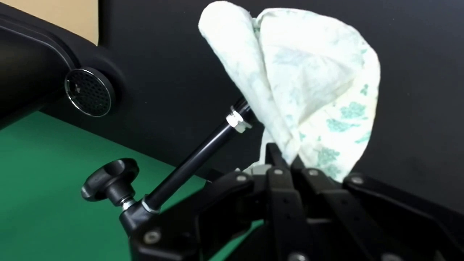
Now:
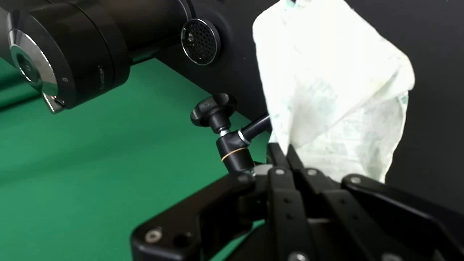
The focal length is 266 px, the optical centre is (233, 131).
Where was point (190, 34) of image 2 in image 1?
[76, 85]
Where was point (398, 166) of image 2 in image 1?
hidden
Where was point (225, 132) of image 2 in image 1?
[129, 203]
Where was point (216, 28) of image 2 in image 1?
[106, 75]
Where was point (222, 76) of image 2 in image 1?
[125, 123]
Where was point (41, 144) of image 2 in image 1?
out of view
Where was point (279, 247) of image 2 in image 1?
on the gripper
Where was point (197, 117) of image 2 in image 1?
[89, 195]
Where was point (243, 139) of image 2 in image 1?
[149, 210]
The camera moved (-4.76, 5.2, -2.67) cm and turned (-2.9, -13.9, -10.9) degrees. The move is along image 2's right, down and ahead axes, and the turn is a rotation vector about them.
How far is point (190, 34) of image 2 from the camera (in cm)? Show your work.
Same point in image 1: (76, 85)
Lens distortion: small
Without the rotation = (76, 85) rotated by (2.9, 13.9, 10.9) degrees = (163, 56)
Disparity in x = 163 - 190 = -27 px
Pixels from centre = 163 - 233 = -70 px
Depth = (focal length · move right - pixels from centre · move ahead) / disparity = (266 · (-4.76) - (-70) · (-2.67)) / (-27) = (-1266.16 - 186.9) / (-27) = -1453.06 / (-27) = 53.8 cm
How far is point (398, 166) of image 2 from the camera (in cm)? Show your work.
Same point in image 1: hidden, so can't triangulate
Estimated depth ≈ 48.4 cm
